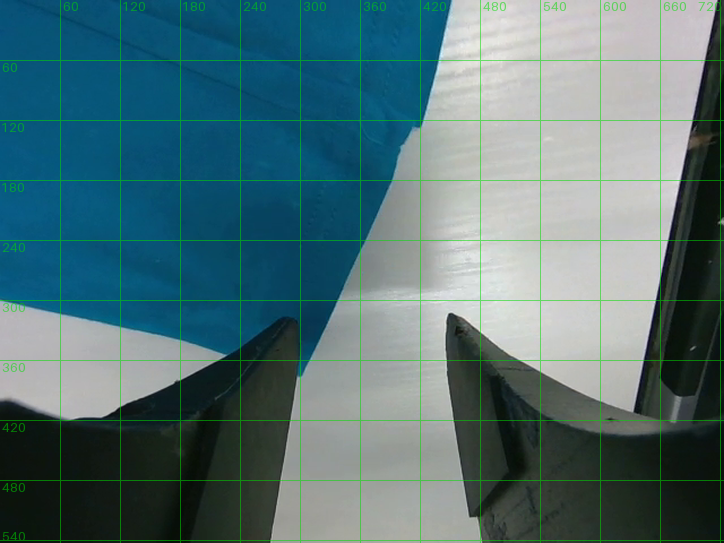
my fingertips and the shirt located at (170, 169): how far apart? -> Approximately 3.3 inches.
